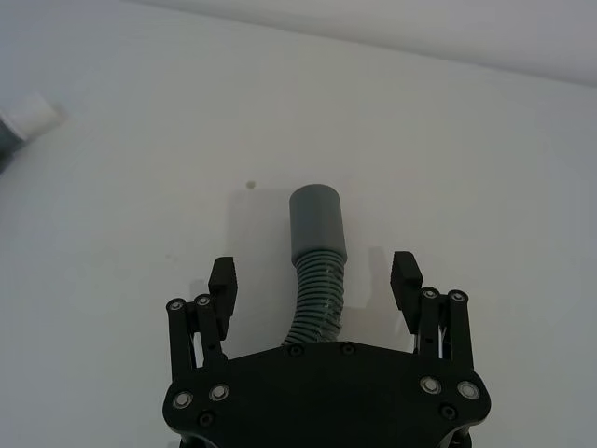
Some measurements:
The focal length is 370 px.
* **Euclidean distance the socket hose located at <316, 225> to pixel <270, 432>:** 4 inches.
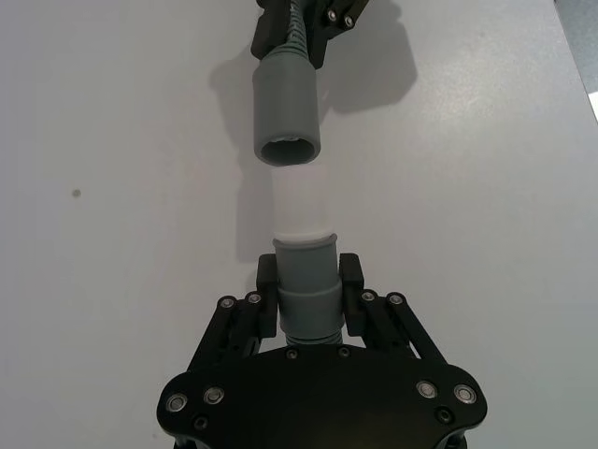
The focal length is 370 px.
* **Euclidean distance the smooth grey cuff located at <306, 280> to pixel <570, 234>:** 6 inches.
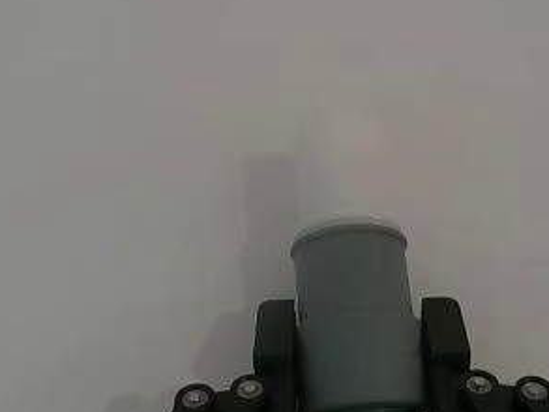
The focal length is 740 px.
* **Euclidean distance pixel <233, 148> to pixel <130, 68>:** 2 inches.
